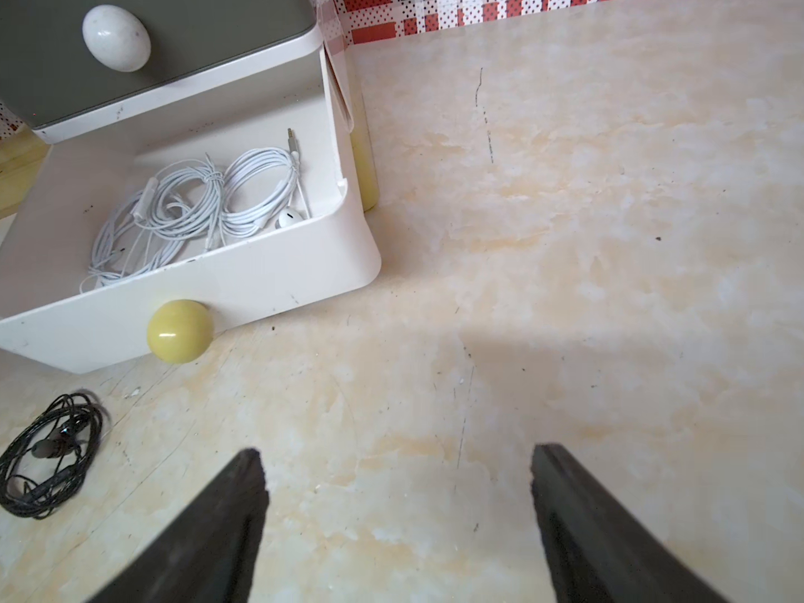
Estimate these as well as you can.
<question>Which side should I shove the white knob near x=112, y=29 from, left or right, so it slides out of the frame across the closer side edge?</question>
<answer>Right.</answer>
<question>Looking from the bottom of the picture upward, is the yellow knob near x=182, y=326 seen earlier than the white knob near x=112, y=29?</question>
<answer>Yes.</answer>
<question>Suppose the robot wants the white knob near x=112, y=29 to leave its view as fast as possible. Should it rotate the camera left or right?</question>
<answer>Right.</answer>
